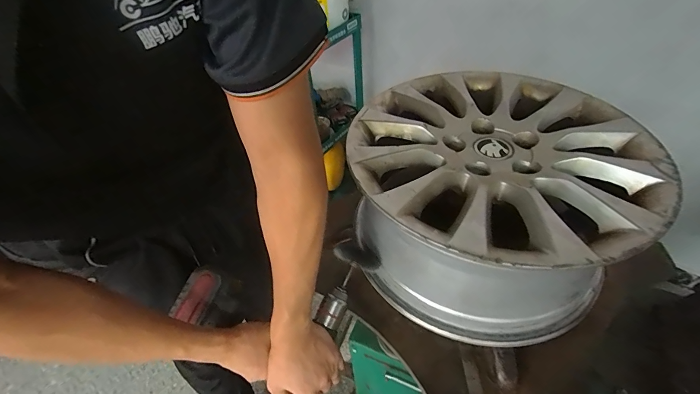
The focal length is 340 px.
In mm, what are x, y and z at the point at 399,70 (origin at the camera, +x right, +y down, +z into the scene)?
(209, -530, 1424)

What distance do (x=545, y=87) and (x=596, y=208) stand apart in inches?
12.32

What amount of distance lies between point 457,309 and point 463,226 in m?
0.16

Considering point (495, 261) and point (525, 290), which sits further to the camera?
point (525, 290)

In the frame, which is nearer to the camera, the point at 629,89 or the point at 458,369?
the point at 458,369

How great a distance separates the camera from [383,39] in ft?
4.60

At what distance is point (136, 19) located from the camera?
0.703 feet

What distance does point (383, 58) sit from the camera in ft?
4.72

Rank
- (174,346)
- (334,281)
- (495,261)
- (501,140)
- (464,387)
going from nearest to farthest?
(495,261) < (174,346) < (464,387) < (501,140) < (334,281)

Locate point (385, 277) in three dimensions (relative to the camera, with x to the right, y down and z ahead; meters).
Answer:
(0.059, 0.132, 0.552)

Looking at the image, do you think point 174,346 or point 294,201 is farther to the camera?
point 174,346

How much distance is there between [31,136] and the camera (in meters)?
0.23

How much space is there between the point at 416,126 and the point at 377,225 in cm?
16.9

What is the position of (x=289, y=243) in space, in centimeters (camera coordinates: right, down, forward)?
(-7.0, 5.4, 38.9)

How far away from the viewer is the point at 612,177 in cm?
46.0

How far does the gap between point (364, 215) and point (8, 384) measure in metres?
1.56

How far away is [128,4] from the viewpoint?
207 mm

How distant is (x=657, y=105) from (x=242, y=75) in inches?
64.35

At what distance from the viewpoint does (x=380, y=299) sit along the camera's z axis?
0.58 metres

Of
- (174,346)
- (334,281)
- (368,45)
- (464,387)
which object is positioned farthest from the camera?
(368,45)

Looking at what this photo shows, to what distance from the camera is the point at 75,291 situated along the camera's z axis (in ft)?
1.20

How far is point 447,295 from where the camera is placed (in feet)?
1.58

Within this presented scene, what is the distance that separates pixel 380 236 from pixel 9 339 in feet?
1.41
